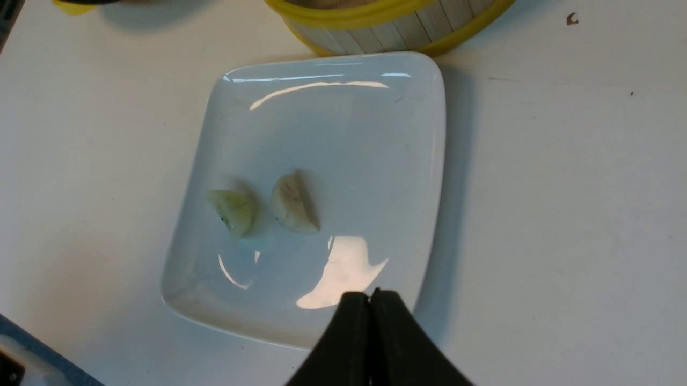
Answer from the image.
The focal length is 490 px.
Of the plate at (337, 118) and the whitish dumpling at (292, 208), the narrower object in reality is the whitish dumpling.
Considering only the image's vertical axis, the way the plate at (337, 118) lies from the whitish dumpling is up.
